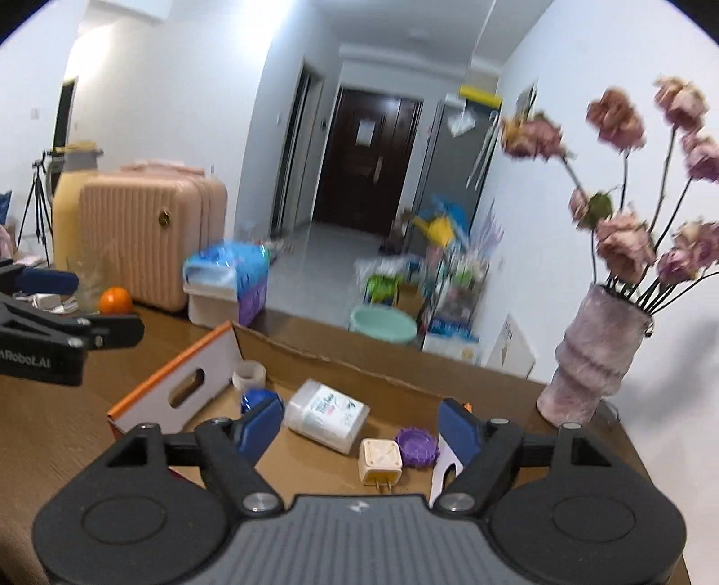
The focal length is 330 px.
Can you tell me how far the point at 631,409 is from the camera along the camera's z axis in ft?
1.681

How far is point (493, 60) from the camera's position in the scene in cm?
243.0

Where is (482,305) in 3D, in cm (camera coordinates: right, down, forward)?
(72.6, -12.0, 192.2)

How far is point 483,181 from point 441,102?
803 mm

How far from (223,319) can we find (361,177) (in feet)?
14.520

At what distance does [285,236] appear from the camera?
3.931m

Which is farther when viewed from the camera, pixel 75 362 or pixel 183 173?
pixel 183 173

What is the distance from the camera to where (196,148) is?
2363 mm

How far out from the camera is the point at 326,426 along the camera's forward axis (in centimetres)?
35.2

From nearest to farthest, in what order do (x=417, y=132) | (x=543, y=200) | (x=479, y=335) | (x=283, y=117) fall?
(x=543, y=200) < (x=479, y=335) < (x=283, y=117) < (x=417, y=132)

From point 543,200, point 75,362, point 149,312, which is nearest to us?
point 75,362

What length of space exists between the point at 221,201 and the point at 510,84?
283.3 cm

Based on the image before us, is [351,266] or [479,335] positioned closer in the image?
[479,335]

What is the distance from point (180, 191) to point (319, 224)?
15.099ft

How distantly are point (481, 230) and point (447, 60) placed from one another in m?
2.689

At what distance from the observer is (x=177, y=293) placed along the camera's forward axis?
0.504 metres

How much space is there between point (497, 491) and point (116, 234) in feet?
2.134

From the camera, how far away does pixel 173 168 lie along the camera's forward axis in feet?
1.598

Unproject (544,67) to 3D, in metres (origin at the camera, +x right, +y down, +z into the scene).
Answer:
(1.086, -1.528, 1.312)

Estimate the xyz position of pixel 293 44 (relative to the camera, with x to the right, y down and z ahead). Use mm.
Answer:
(-639, -2639, 2268)

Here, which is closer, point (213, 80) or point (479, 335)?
point (479, 335)

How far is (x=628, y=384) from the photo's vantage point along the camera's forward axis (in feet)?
1.791

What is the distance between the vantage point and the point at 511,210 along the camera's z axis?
1.755 meters
